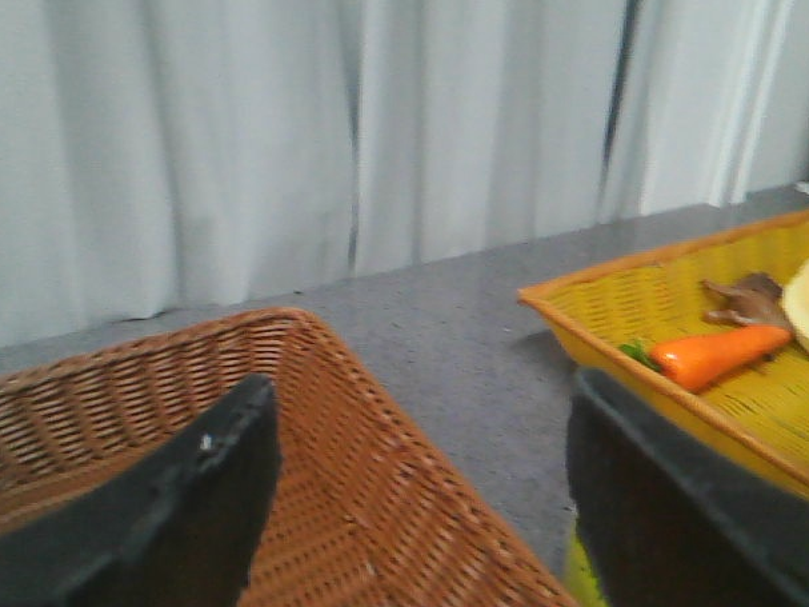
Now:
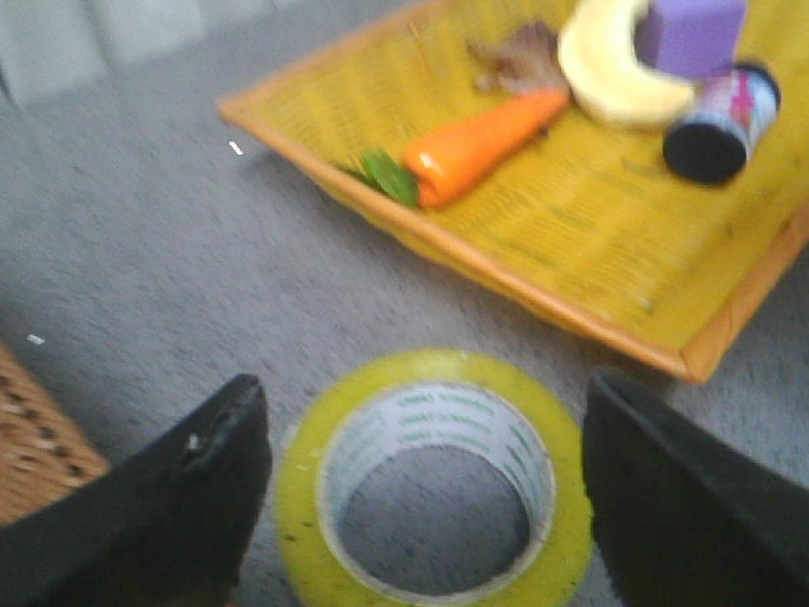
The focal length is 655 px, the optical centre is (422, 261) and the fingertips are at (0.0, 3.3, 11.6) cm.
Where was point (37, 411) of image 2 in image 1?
[420, 442]
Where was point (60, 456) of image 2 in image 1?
[438, 469]
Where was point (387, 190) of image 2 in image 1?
[646, 364]
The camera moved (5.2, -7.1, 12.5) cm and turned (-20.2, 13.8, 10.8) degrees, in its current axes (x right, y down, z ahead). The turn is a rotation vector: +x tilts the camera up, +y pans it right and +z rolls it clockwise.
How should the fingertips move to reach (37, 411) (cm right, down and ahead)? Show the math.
Same point in image 1: (420, 442)
Lens distortion: small
Corrected for the turn = (420, 442) rotated by (20.2, -13.8, -10.8) degrees = (273, 221)
Shift in x = 273 - 37 = 236 px
Pixels from centre = 273 - 422 = -149 px
Depth = (focal length * move right - pixels from centre * move ahead) / shift = (655 * 5.2 - (-149) * 12.5) / 236 = (3406 - (-1862.5)) / 236 = 5268.5 / 236 = 22.3 cm
Right of the camera ~ -12.9 cm
Down from the camera ~ 5.0 cm
From the fingertips = (right, down, depth) - fingertips = (-12.9, 5.0, 22.3) - (0.0, 3.3, 11.6) = (-12.9, 1.7, 10.7) cm
Would the fingertips close on that exact spot? no
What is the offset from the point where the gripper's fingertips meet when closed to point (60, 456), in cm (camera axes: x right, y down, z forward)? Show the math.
Same point in image 1: (438, 469)
Lens distortion: small
Corrected for the turn = (438, 469) rotated by (20.2, -13.8, -10.8) degrees = (297, 242)
Shift in x = 297 - 60 = 237 px
Pixels from centre = 297 - 422 = -125 px
Depth = (focal length * move right - pixels from centre * move ahead) / shift = (655 * 5.2 - (-125) * 12.5) / 237 = (3406 - (-1562.5)) / 237 = 4968.5 / 237 = 21.0 cm
Right of the camera ~ -11.4 cm
Down from the camera ~ 6.2 cm
From the fingertips = (right, down, depth) - fingertips = (-11.4, 6.2, 21.0) - (0.0, 3.3, 11.6) = (-11.4, 2.9, 9.4) cm
Would the fingertips close on that exact spot? no
